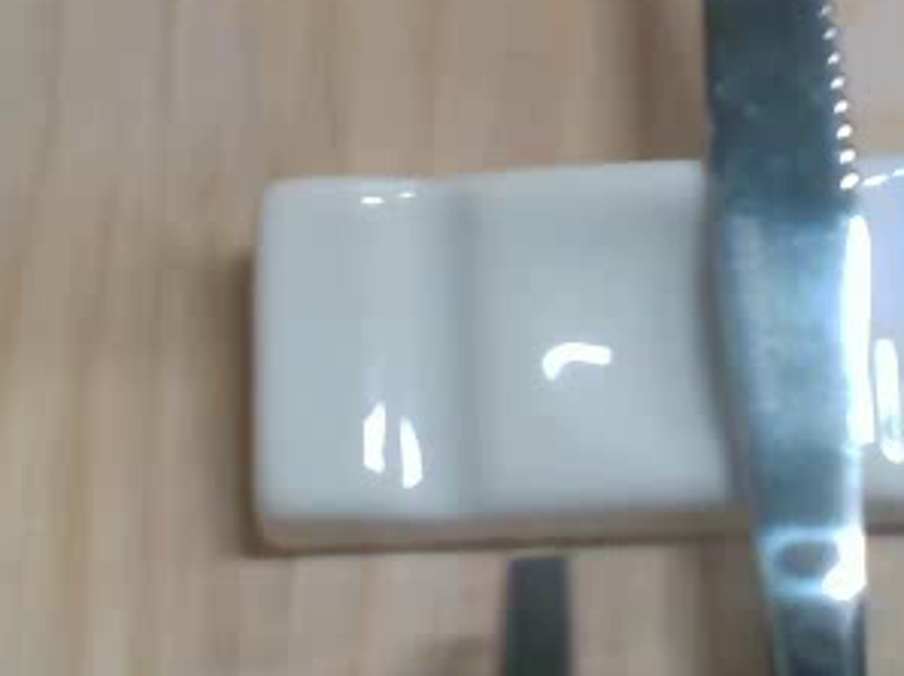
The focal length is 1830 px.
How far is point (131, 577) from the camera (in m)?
0.230
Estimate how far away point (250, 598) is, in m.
0.228
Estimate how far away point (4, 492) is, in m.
0.235
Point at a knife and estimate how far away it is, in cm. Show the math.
Location: (787, 225)
Endpoints: (718, 308), (870, 298)
Apparent size = √((870 − 718)² + (308 − 298)²) = 152 px
Real size ≈ 1.8 cm
Distance from the camera = focal length × real size / apparent size = 1830 × 1.8 / 152 = 21.7 cm
